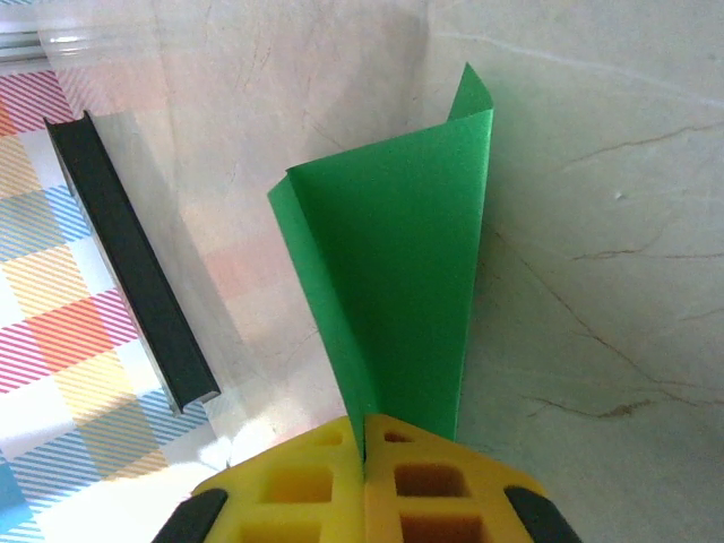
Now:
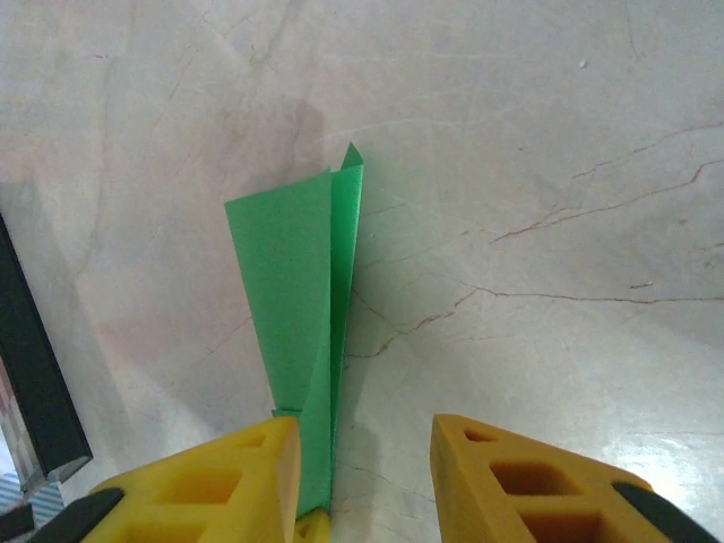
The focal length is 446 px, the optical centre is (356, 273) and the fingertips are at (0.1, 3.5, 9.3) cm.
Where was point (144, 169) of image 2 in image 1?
[207, 86]
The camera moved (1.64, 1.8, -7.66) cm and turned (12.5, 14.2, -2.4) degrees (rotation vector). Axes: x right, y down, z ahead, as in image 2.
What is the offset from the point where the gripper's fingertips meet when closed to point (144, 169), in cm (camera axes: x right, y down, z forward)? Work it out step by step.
Same point in image 1: (207, 86)
Lens distortion: small
With the camera's turn undone = (207, 86) rotated by (-12.5, -14.2, 2.4) degrees = (93, 169)
Disparity in x = 93 - 144 = -51 px
Pixels from centre = 93 - 356 = -263 px
Depth = (focal length * move right - pixels from centre * move ahead) / disparity = (446 * 1.64 - (-263) * (-7.66)) / (-51) = (731.44 - 2014.58) / (-51) = -1283.14 / (-51) = 25.2 cm
Right of the camera ≈ -12.1 cm
Down from the camera ≈ -5.9 cm
Offset = (right, down, depth) - fingertips = (-12.1, -5.9, 25.2) - (0.1, 3.5, 9.3) = (-12.2, -9.4, 15.9) cm
Is that point where the fingertips would close? no
